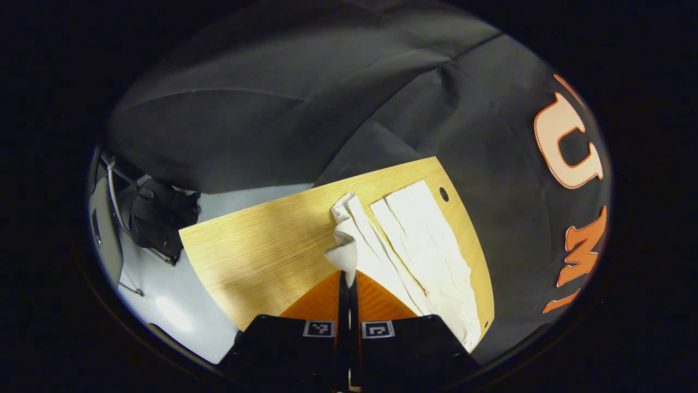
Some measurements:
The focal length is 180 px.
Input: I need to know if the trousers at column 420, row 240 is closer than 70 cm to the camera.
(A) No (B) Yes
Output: (B)
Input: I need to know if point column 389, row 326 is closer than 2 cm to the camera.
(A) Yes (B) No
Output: (B)
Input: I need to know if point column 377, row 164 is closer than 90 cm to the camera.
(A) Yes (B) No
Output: (A)
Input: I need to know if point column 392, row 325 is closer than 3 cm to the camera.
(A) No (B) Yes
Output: (A)
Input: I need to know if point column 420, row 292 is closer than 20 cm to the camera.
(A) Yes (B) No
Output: (B)
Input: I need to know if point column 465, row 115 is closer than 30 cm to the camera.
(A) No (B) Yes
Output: (A)
